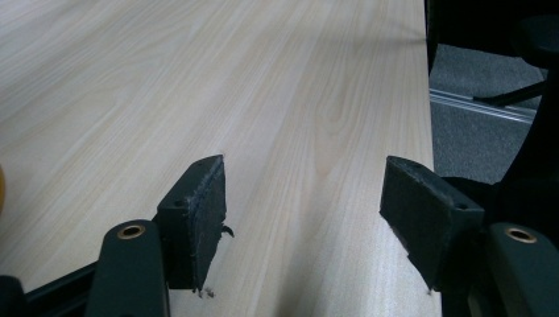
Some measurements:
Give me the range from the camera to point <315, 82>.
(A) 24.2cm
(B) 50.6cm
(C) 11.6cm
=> (A)
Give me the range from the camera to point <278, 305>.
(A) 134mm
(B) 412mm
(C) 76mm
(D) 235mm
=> (A)
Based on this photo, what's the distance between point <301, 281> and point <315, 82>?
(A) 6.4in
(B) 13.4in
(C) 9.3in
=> (A)
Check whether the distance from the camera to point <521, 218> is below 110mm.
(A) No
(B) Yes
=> (A)
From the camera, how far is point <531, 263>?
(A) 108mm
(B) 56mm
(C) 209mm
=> (B)
